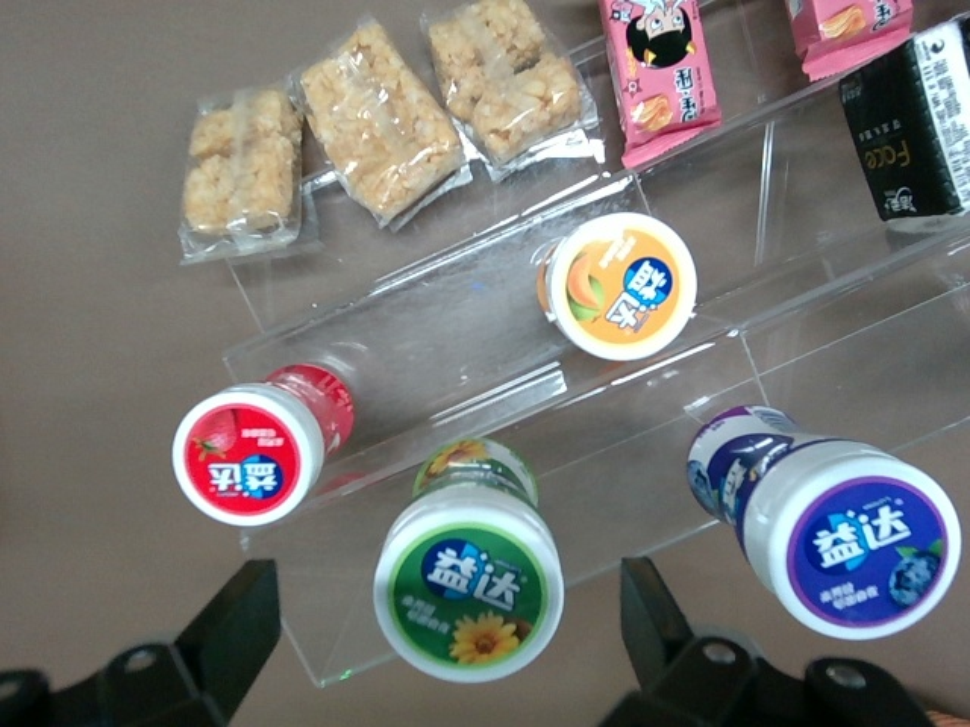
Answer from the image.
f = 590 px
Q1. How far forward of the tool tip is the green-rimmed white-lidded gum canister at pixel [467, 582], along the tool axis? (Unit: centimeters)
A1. 1.0

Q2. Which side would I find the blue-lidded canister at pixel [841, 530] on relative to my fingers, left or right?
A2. right

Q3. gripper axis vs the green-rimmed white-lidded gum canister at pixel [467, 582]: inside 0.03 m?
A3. Yep

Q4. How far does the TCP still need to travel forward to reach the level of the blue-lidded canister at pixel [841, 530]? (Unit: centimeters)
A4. 0.9

